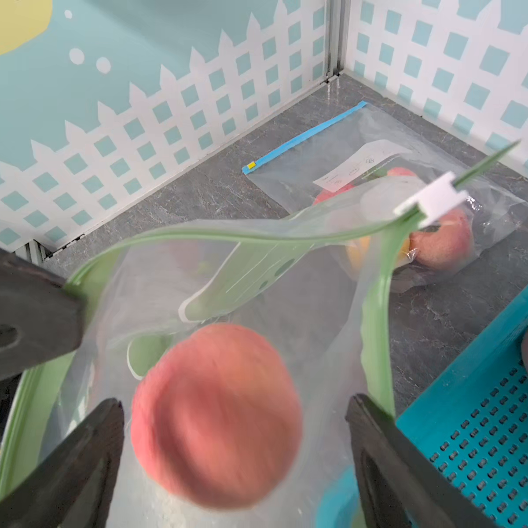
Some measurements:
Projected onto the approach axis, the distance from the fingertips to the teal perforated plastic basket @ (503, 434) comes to 12.6 centimetres.
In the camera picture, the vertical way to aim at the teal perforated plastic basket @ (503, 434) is down.
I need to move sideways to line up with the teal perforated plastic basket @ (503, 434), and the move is 26.4 centimetres to the right.
